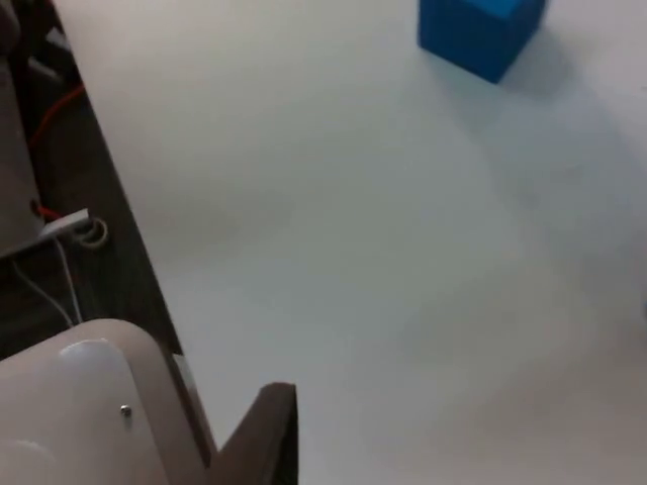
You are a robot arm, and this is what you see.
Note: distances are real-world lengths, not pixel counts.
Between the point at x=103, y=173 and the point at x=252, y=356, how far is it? 110.8cm
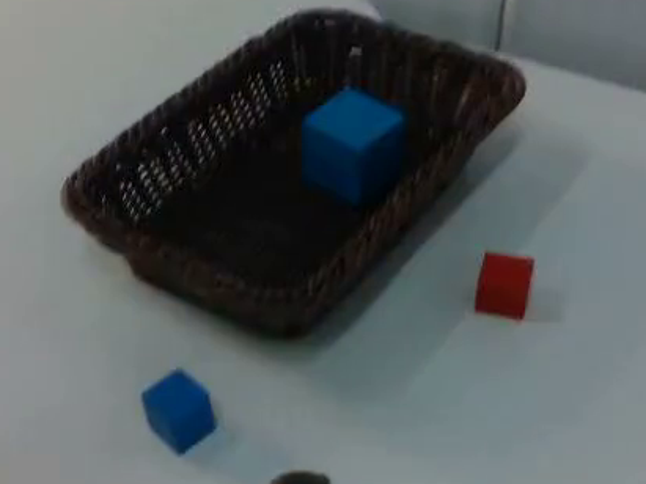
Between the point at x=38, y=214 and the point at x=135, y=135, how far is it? 10.7cm
